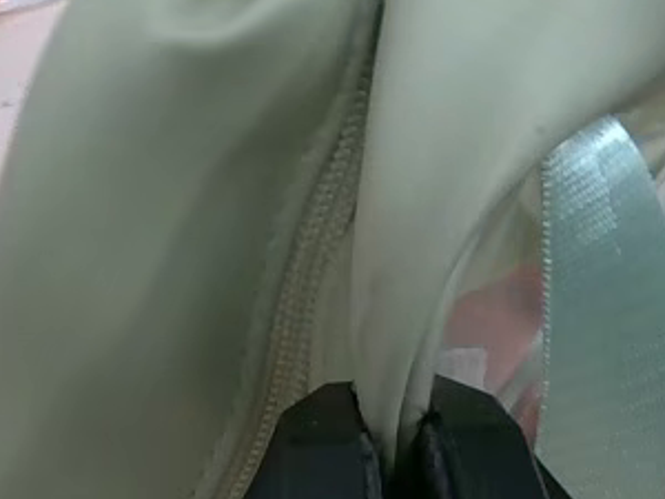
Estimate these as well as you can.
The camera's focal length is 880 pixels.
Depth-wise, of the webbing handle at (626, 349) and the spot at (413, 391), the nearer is the spot at (413, 391).
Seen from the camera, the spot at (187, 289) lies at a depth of 106 mm.
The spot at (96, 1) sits 105 mm from the camera.
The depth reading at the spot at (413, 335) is 85 mm.
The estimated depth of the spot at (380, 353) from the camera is 87 mm.
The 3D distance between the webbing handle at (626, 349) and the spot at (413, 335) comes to 41 mm.
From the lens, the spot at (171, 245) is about 104 mm away.
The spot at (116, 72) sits 101 mm from the camera.
